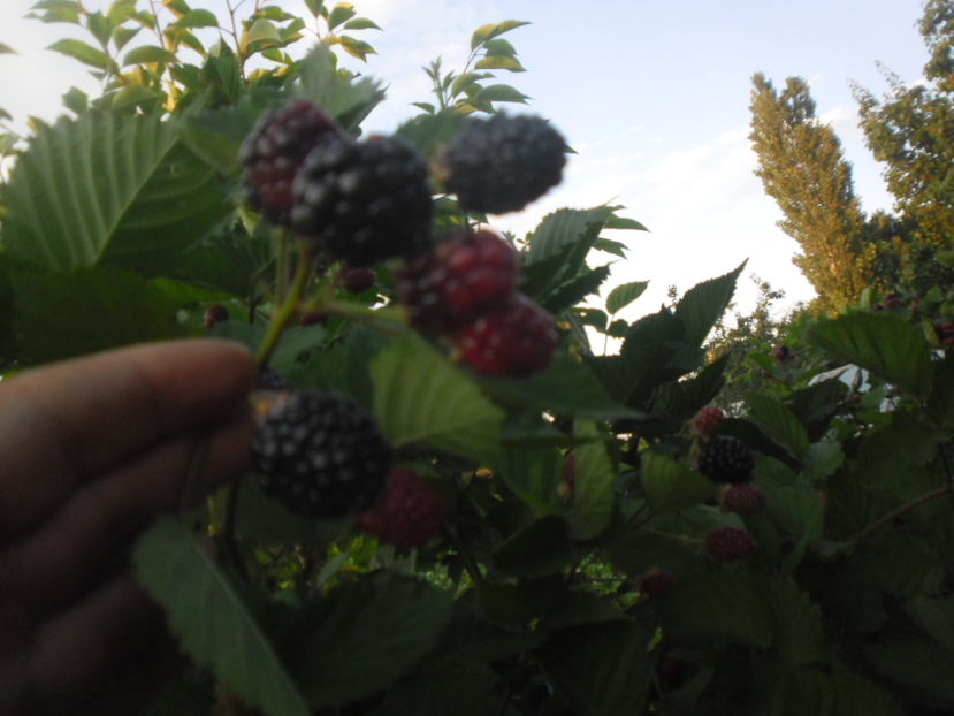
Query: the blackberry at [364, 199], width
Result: 0.021m
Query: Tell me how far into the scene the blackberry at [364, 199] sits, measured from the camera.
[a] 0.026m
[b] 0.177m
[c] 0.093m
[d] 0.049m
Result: b
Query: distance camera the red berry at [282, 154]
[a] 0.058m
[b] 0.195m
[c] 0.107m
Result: b
